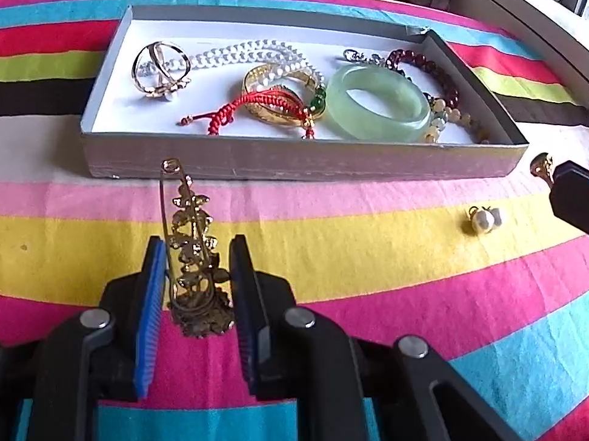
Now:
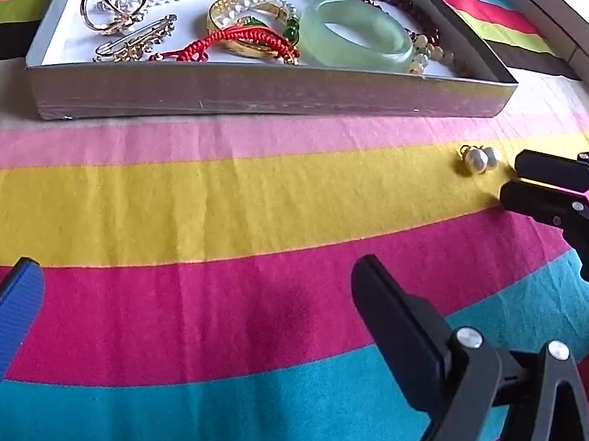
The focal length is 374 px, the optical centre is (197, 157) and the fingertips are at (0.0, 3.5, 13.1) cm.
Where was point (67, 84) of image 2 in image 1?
[117, 149]
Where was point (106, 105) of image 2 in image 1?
[151, 169]
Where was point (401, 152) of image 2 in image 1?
[412, 215]
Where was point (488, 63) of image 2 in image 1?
[502, 124]
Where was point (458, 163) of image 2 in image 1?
[466, 224]
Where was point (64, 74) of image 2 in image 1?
[115, 140]
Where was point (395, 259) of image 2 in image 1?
[397, 313]
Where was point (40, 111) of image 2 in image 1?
[91, 170]
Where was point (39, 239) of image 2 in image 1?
[88, 282]
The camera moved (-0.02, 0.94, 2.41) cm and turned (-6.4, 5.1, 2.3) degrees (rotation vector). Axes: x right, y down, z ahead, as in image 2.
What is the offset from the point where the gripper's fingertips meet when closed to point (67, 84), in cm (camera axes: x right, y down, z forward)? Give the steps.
Match in image 1: (117, 149)
Lens distortion: too large to triangulate
Estimated depth: about 15.2 cm
Right of the camera: about -5.6 cm
Down from the camera: about -3.1 cm
From the fingertips = (right, down, depth) - fingertips = (-5.6, -3.1, 15.2) - (0.0, 3.5, 13.1) = (-5.6, -6.6, 2.1) cm
If I closed now, would that point be between the fingertips? no
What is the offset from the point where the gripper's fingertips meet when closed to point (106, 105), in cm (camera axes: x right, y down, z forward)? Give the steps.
Match in image 1: (151, 169)
Lens distortion: small
Corrected for the turn = (151, 169) rotated by (6.4, -5.1, -2.3) degrees = (116, 130)
Shift in y = 130 - 105 = 25 px
Pixels from centre = 130 - 157 = -27 px
Depth = (focal length * move down - pixels from centre * move ahead) / shift = (374 * 0.94 - (-27) * 2.41) / 25 = (351.56 - (-65.07)) / 25 = 416.63 / 25 = 16.7 cm
Right of the camera: about -4.2 cm
Down from the camera: about -2.4 cm
From the fingertips = (right, down, depth) - fingertips = (-4.2, -2.4, 16.7) - (0.0, 3.5, 13.1) = (-4.2, -5.9, 3.6) cm
If I closed now, would that point be between the fingertips? no
